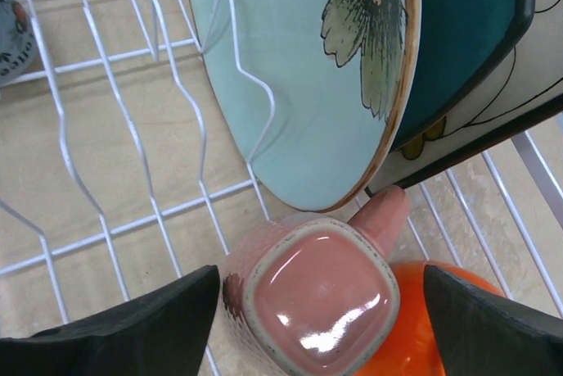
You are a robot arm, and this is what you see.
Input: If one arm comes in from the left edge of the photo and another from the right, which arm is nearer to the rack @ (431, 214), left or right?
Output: Right.
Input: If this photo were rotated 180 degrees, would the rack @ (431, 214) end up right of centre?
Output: No.
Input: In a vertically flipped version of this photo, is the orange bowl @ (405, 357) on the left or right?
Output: Right.
